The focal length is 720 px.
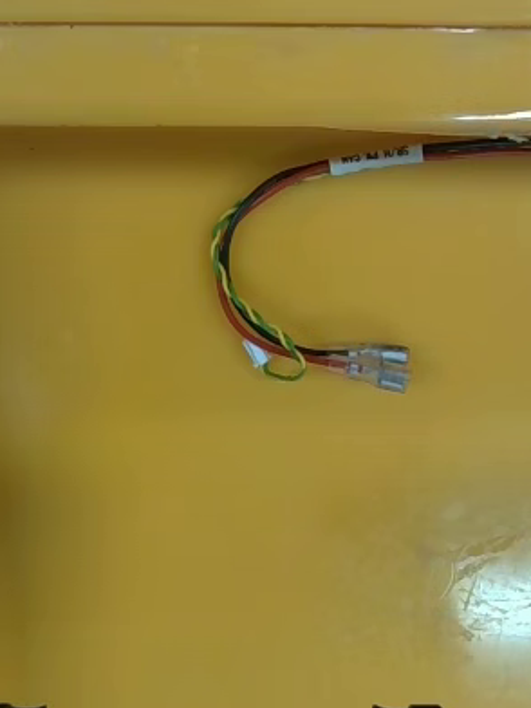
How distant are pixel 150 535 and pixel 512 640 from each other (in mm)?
128

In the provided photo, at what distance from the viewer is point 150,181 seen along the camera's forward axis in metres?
0.186

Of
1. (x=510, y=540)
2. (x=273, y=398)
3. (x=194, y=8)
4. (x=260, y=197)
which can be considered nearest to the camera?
(x=194, y=8)

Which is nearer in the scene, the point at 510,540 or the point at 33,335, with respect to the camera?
the point at 33,335

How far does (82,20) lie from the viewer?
113 mm

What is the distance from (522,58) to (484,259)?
84 mm

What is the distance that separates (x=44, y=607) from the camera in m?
0.231

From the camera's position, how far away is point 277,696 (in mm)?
248

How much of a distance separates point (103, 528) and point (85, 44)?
5.98 inches

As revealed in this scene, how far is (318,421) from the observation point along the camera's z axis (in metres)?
0.212

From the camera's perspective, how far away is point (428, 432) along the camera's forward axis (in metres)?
0.215

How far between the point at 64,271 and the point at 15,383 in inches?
1.48

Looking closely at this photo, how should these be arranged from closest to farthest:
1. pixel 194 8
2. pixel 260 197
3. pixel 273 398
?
pixel 194 8 → pixel 260 197 → pixel 273 398

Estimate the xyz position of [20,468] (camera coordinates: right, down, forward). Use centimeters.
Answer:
(-7.5, 3.5, 21.3)

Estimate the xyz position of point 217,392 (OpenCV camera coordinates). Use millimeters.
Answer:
(-14, 11, 207)

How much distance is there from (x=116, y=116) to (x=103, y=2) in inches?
0.67

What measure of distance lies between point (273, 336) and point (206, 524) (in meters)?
0.066

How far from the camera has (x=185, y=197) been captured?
0.188 meters

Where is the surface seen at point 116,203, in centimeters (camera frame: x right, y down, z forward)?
(-3.9, -4.0, 18.8)

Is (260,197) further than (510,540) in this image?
No

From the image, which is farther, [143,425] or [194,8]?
[143,425]

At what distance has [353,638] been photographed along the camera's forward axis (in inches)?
9.48

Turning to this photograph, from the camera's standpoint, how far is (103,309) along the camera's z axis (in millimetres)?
197
